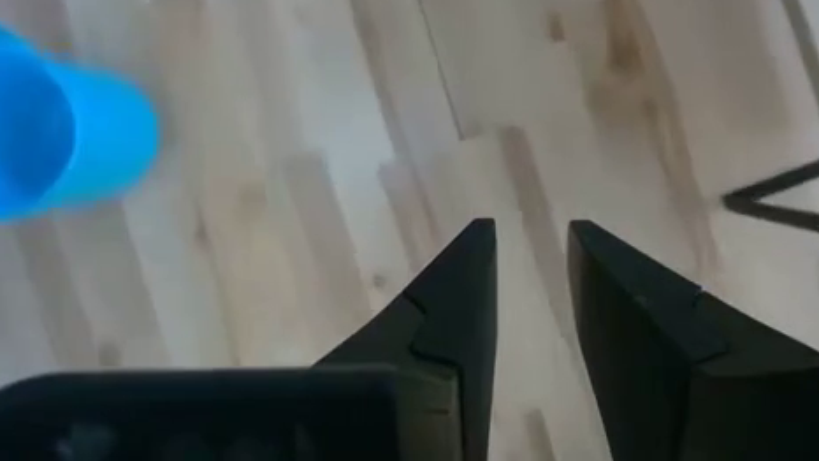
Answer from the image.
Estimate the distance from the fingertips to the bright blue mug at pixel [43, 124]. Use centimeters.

Distance is 37.6 centimeters.

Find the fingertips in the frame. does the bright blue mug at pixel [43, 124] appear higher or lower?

The bright blue mug at pixel [43, 124] is higher in the frame.

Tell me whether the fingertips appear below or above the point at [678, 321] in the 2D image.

The fingertips appear above the point at [678, 321] in the 2D image.

